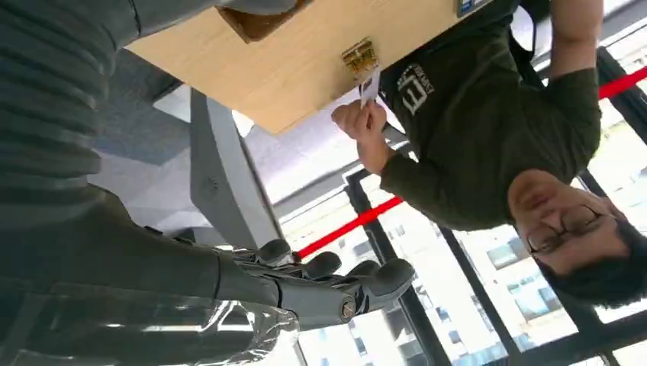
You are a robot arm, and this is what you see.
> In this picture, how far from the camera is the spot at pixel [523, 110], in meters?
0.829 m
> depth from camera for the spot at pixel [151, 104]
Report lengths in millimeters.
1544 mm
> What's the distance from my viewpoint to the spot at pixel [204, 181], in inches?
55.6 in
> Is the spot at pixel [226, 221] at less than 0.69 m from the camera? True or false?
False
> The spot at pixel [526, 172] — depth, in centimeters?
79.1 cm
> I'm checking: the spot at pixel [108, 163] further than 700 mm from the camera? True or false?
True
